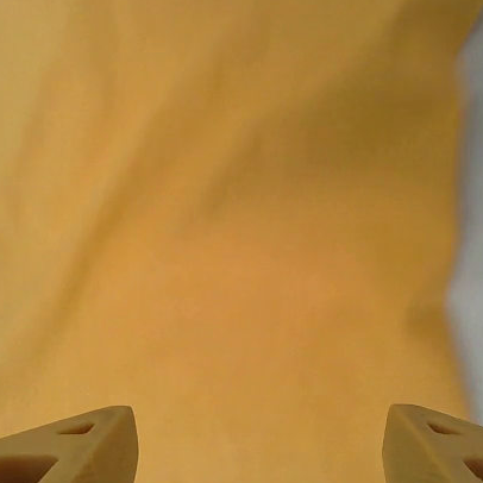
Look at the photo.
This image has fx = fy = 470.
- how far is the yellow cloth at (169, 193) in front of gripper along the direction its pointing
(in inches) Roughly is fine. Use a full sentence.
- In the gripper's forward direction, the gap from the tips to the yellow cloth at (169, 193) measures 5 inches.
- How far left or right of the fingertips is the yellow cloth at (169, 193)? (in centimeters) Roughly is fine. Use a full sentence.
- The horizontal offset in the image from the tool tip to the yellow cloth at (169, 193) is 4 centimeters to the left.
